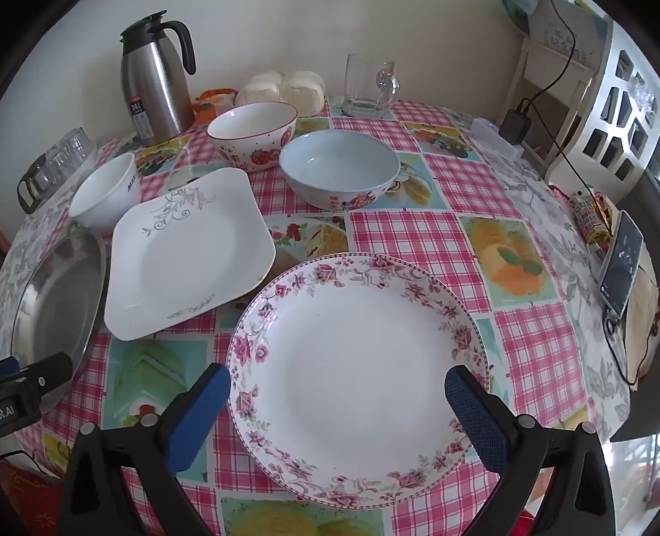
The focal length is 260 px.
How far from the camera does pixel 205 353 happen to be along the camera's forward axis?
0.584ft

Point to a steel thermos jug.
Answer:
(156, 77)

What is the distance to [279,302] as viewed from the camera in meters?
0.182

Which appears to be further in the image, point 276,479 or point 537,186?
point 537,186

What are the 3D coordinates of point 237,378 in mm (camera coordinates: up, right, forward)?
(-69, -60, 146)

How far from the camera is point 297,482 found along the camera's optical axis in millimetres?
112

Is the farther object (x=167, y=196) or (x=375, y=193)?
(x=167, y=196)

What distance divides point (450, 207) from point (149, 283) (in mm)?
332

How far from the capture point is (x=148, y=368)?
16.5cm

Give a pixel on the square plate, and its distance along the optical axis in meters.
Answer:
(184, 270), 0.213 meters

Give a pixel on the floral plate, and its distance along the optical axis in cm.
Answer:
(356, 371), 17.1 cm

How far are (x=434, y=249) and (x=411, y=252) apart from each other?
0.025m

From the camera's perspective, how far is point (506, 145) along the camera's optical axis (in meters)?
0.365

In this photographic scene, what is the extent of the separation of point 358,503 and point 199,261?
0.753ft

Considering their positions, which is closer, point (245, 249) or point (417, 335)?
point (417, 335)

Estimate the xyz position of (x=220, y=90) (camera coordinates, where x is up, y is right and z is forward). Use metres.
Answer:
(0.370, -0.224, 0.404)

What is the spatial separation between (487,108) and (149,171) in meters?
0.774

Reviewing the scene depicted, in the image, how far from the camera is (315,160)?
0.858 ft

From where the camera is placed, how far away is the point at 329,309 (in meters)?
0.193

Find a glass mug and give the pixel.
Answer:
(369,86)

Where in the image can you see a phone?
[623, 262]

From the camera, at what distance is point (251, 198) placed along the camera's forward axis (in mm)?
235
